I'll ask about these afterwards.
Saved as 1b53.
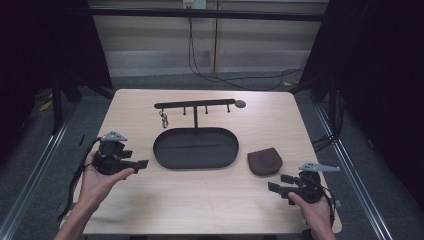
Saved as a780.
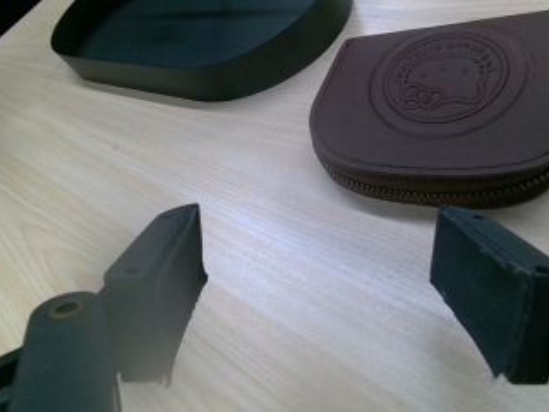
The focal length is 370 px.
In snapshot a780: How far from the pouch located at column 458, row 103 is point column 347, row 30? 12 cm.
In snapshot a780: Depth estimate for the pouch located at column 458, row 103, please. 14 cm.
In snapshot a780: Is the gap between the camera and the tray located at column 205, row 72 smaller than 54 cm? Yes.
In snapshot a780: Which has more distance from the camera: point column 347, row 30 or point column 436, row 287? Point column 347, row 30.
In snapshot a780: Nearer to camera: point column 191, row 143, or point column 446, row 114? Point column 446, row 114.
